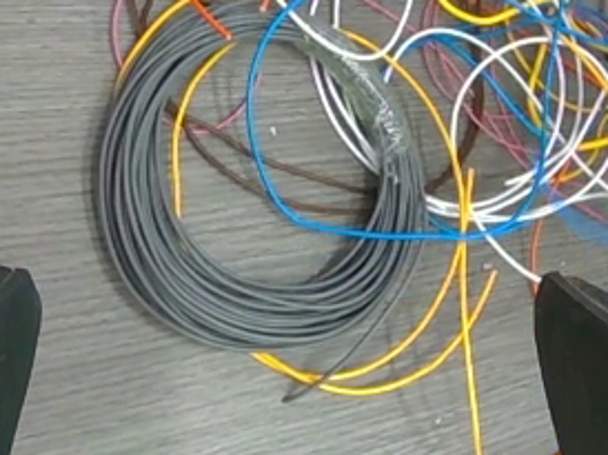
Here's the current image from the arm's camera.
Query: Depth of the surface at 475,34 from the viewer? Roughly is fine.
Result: 36 cm
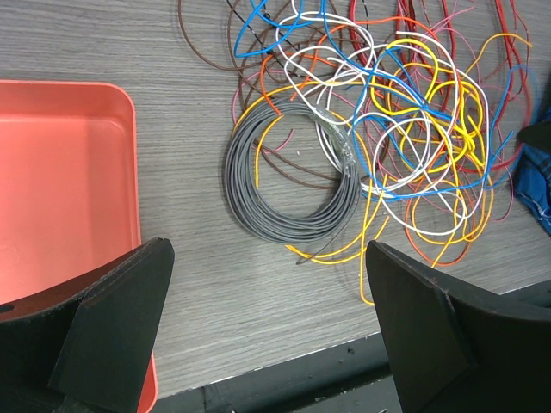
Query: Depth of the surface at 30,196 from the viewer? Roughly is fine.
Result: 21 cm
